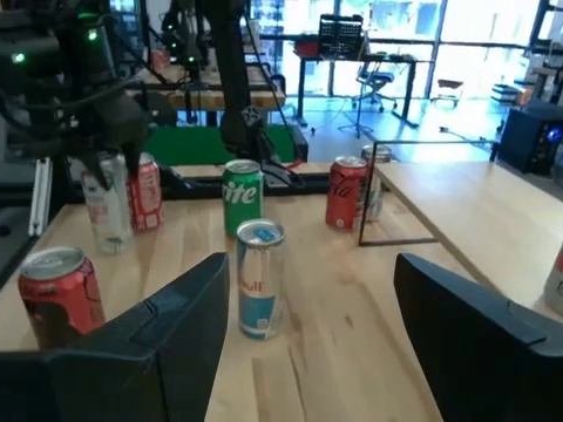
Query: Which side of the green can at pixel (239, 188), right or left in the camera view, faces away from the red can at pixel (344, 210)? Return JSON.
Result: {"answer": "left"}
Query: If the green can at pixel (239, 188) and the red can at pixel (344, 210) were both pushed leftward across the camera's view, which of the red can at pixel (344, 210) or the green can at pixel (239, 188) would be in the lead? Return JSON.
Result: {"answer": "the green can"}
